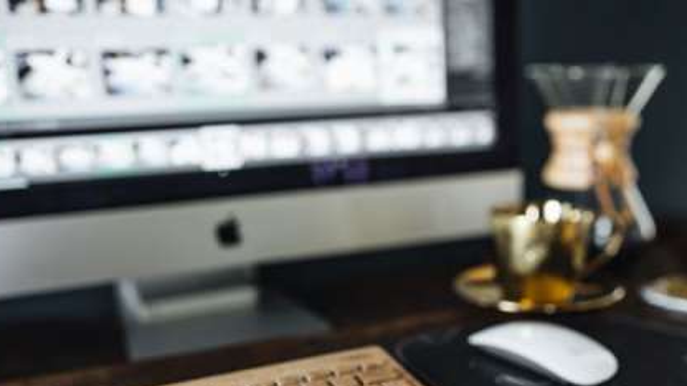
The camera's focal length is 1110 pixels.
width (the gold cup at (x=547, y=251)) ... 85 millimetres
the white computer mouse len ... 105 millimetres
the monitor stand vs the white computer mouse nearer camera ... the white computer mouse
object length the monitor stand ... 173 millimetres
